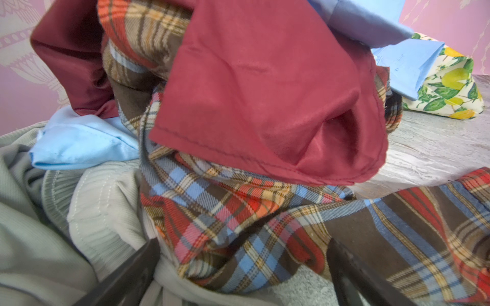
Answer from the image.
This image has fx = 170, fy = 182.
Relative to the end effector, the cloth located at <79, 141> falls on the left.
The axial distance from the jaws to the cloth located at <79, 141> is 4 cm.
